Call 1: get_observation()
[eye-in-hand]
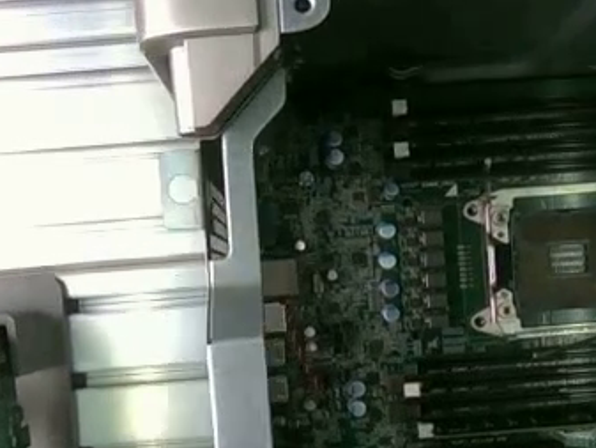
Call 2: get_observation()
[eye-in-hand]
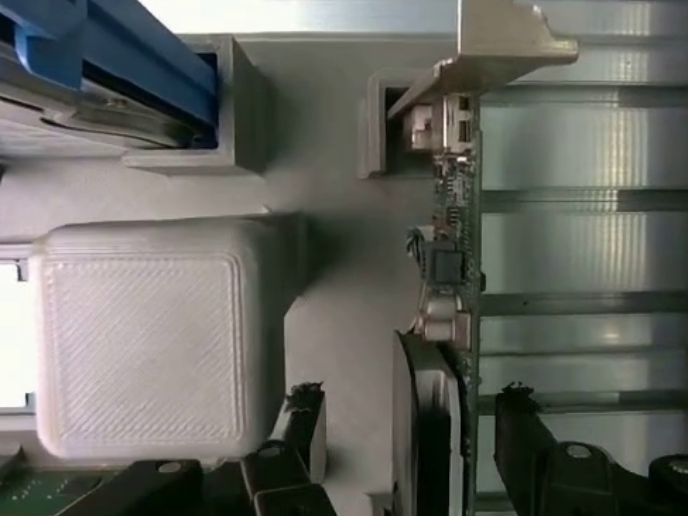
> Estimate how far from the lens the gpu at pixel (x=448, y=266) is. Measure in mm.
The camera is 133 millimeters from the gpu at pixel (x=448, y=266).
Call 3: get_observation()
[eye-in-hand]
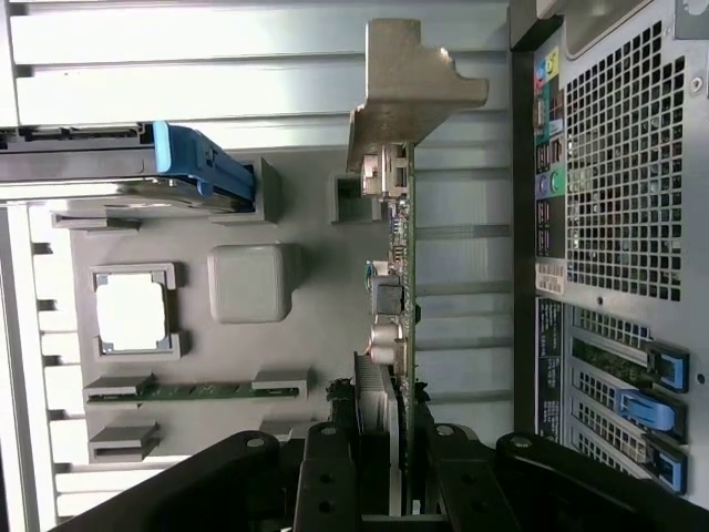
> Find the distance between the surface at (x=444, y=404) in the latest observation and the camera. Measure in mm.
Roughly 312 millimeters.
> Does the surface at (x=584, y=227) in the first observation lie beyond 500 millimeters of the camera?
No
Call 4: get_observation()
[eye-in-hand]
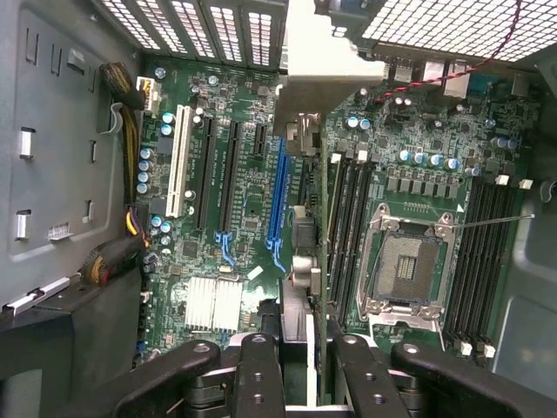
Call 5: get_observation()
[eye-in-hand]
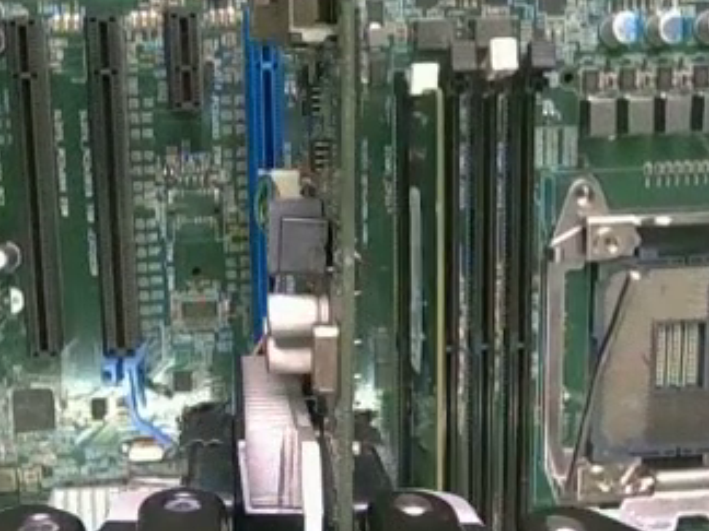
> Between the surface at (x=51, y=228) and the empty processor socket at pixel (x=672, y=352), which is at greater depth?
That's the empty processor socket at pixel (x=672, y=352).
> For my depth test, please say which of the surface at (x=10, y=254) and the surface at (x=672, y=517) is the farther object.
The surface at (x=672, y=517) sits farther back.
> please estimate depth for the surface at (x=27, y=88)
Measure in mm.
Roughly 208 millimeters.
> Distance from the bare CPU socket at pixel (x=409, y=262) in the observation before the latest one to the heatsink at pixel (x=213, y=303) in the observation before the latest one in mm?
Looks like 169 millimeters.
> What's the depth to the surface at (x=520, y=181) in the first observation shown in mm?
I'd estimate 353 millimeters.
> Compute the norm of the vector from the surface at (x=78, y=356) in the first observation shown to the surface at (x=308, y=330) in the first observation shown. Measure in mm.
Approximately 126 millimeters.
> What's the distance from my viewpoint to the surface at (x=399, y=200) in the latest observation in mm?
Its depth is about 235 millimeters.
